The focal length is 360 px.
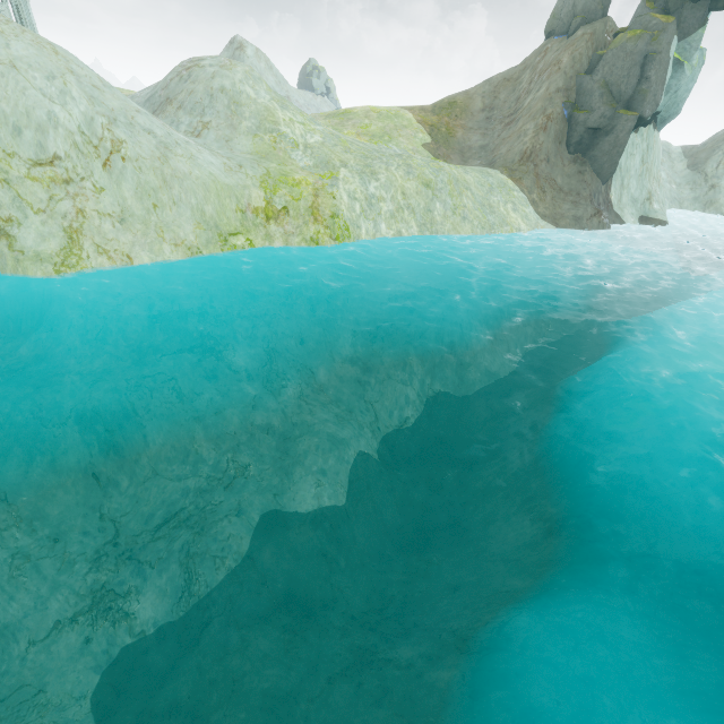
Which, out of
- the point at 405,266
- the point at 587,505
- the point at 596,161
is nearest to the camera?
the point at 587,505

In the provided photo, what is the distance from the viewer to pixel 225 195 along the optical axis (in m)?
17.6

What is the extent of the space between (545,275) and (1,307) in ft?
95.7

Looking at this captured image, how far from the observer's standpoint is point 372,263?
20938 mm

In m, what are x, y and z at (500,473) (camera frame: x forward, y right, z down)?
(15.26, 5.84, 4.70)

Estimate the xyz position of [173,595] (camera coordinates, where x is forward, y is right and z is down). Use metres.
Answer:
(10.94, -5.69, 7.06)

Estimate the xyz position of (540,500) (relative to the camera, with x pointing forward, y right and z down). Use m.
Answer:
(12.81, 6.31, 4.90)

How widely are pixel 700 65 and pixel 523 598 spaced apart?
47294 mm

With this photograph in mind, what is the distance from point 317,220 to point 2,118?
489 inches

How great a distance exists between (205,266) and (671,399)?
61.8ft

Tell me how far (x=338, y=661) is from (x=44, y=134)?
20.8 m

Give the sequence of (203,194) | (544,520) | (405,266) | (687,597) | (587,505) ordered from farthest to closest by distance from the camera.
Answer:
(405,266) > (203,194) > (544,520) > (587,505) > (687,597)

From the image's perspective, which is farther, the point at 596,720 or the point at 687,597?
the point at 687,597

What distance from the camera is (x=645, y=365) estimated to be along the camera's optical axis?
580 inches

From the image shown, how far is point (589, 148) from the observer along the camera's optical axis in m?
31.1

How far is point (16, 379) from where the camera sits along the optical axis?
11.8 meters

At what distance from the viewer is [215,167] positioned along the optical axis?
1762cm

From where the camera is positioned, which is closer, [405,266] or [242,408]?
[242,408]

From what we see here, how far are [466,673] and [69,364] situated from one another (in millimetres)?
14724

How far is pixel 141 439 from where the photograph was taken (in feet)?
41.2

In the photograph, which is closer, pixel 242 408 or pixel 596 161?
pixel 242 408

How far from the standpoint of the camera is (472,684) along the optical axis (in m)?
7.63

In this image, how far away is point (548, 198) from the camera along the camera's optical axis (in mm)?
30500
